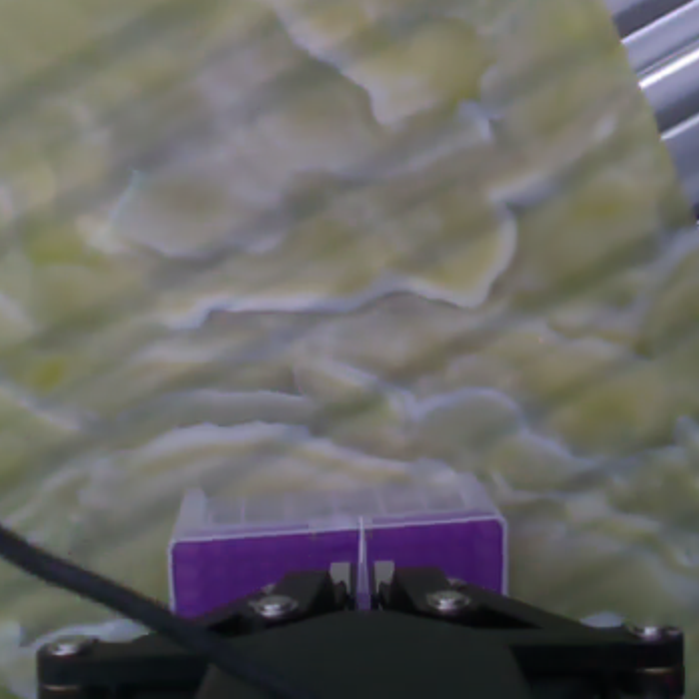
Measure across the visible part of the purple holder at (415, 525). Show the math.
True span ≈ 12.0 cm
Opposite edges: (170, 554), (506, 535)
Apparent span = √((506 - 170)² + (554 - 535)²) = 337 px
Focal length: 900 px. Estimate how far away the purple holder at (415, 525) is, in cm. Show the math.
Depth = focal length × true span / apparent span = 900 × 12.0 / 337 = 32.0 cm
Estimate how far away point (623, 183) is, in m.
0.35
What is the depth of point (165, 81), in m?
0.32
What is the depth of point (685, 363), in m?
0.37
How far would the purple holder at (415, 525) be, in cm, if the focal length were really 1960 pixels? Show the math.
Depth = focal length × true span / apparent span = 1960 × 12.0 / 337 = 69.8 cm
